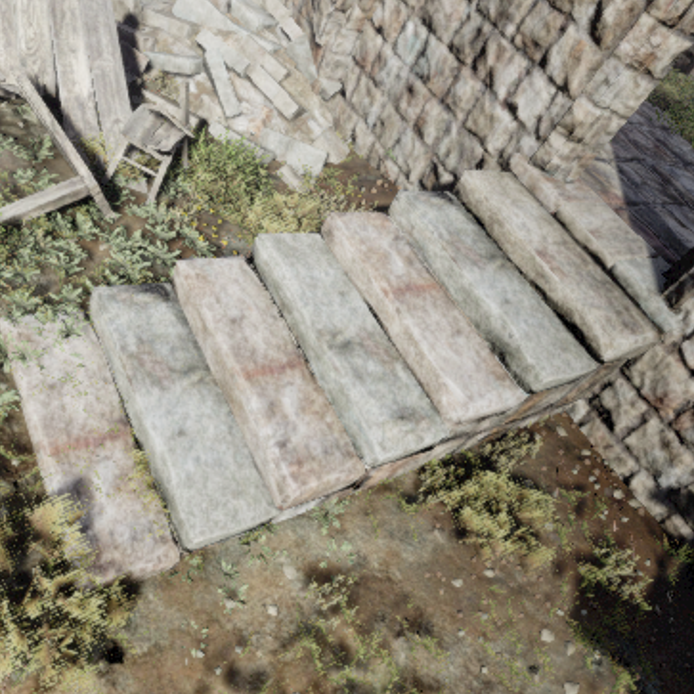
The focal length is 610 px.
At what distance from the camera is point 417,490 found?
18.2 ft

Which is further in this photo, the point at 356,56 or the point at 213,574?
the point at 356,56

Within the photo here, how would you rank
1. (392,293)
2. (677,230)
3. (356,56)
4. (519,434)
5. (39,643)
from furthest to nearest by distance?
(356,56), (677,230), (519,434), (392,293), (39,643)

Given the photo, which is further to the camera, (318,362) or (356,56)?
(356,56)

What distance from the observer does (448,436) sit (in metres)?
5.30

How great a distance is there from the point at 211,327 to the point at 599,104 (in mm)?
4315

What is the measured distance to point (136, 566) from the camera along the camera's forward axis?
404cm

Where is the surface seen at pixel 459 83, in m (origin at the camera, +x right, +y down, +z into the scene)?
(1.25, -3.02, 7.43)

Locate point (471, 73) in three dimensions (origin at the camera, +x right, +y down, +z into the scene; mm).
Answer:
(1354, -3069, 7299)

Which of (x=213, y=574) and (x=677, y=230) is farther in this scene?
(x=677, y=230)

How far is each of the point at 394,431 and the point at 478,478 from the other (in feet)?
4.08

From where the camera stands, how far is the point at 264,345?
17.0 feet

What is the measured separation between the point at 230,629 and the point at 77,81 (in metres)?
6.00

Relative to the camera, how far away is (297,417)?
191 inches

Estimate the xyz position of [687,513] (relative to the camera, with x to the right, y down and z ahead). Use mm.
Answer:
(3116, 1566, 5991)

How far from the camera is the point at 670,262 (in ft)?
23.0

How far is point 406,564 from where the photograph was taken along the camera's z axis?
5.01 m

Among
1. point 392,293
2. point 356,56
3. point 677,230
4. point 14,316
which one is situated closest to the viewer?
point 14,316

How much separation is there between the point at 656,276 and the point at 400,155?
11.5ft

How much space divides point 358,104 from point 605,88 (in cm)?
351

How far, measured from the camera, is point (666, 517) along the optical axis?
6.13 m

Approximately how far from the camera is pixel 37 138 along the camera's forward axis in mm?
6440

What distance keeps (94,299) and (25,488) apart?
170 cm
